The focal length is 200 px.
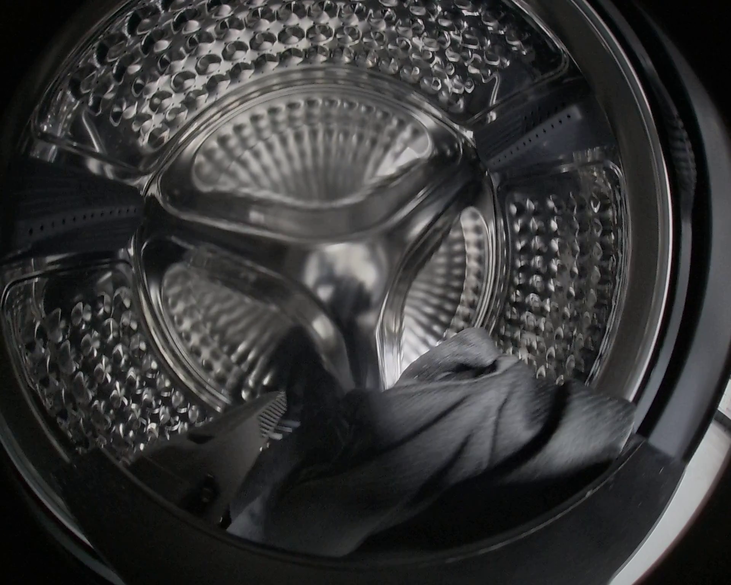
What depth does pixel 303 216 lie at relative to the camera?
0.591 ft

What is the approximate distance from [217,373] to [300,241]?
0.658 ft

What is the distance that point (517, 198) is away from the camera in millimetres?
220

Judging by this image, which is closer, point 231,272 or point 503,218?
point 231,272

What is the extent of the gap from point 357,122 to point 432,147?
103 millimetres

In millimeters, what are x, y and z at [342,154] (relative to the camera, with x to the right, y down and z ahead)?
(-24, -151, 190)

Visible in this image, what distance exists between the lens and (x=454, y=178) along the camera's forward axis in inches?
8.95

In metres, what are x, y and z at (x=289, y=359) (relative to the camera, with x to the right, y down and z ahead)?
(-0.093, 0.083, 0.229)

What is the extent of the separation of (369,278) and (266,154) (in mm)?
177

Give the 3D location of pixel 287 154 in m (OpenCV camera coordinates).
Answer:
(-0.083, -0.148, 0.178)

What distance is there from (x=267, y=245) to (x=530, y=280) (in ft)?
1.116

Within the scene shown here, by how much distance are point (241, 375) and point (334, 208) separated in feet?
0.771

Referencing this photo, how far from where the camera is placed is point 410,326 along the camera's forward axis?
23.6 centimetres

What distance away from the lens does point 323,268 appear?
0.193 m

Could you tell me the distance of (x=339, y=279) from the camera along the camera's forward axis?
0.652 feet

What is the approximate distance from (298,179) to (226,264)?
114 mm

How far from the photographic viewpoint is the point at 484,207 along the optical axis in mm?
256

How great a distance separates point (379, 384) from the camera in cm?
24.2

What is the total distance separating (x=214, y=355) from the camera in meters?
0.204

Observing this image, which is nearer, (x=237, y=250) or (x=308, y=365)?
(x=237, y=250)
